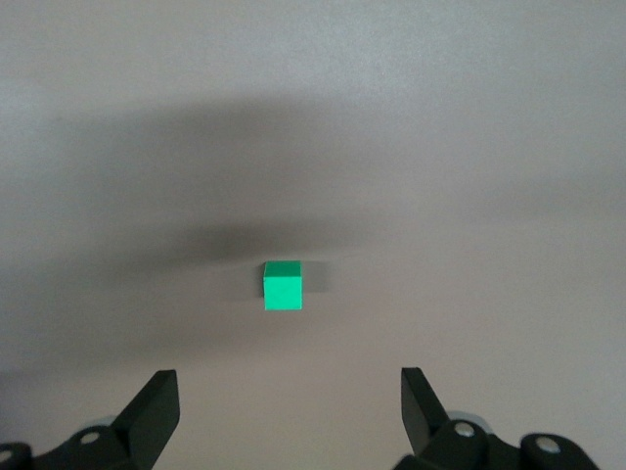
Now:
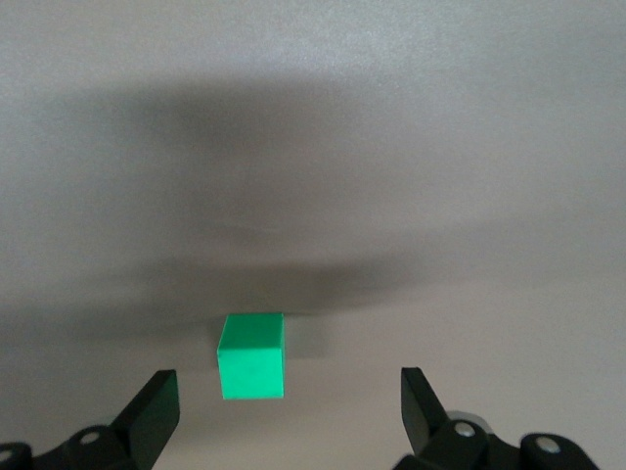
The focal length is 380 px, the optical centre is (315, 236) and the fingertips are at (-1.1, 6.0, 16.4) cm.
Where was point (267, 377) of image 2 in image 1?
[292, 295]
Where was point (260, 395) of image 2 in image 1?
[287, 307]
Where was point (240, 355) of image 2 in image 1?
[276, 280]
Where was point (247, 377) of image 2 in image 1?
[280, 294]
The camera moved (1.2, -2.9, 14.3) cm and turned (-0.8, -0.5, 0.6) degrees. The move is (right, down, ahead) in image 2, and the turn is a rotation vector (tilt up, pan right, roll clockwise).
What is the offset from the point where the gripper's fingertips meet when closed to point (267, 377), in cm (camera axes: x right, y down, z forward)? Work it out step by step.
Same point in image 1: (292, 295)
Lens distortion: small
Corrected for the turn = (292, 295) rotated by (0.8, 0.5, -0.6) degrees = (296, 290)
Parallax in y = 290 - 377 = -87 px
Pixels from centre = 290 - 236 = 54 px
Depth = (focal length · move down - pixels from centre · move ahead) / parallax = (380 · (-2.9) - 54 · 14.3) / (-87) = (-1102 - 772.2) / (-87) = -1874.2 / (-87) = 21.5 cm
Right of the camera = (x - centre x) · depth / focal length = (267 - 315) · 21.5 / 380 = -2.7 cm
Down from the camera = (y - centre y) · depth / focal length = (377 - 236) · 21.5 / 380 = 8.0 cm
Offset = (right, down, depth) - fingertips = (-2.7, 8.0, 21.5) - (-1.1, 6.0, 16.4) = (-1.6, 2.0, 5.1) cm
Between the fingers? no
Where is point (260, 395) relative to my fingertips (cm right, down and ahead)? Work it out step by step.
Same point in image 1: (287, 307)
Lens distortion: small
Corrected for the turn = (287, 307) rotated by (0.8, 0.5, -0.6) degrees = (291, 302)
Parallax in y = 302 - 395 = -93 px
Pixels from centre = 302 - 236 = 66 px
Depth = (focal length · move down - pixels from centre · move ahead) / parallax = (380 · (-2.9) - 66 · 14.3) / (-93) = (-1102 - 943.8) / (-93) = -2045.8 / (-93) = 22.0 cm
Right of the camera = (x - centre x) · depth / focal length = (260 - 315) · 22.0 / 380 = -3.2 cm
Down from the camera = (y - centre y) · depth / focal length = (395 - 236) · 22.0 / 380 = 9.2 cm
Offset = (right, down, depth) - fingertips = (-3.2, 9.2, 22.0) - (-1.1, 6.0, 16.4) = (-2.1, 3.2, 5.6) cm
Between the fingers? no
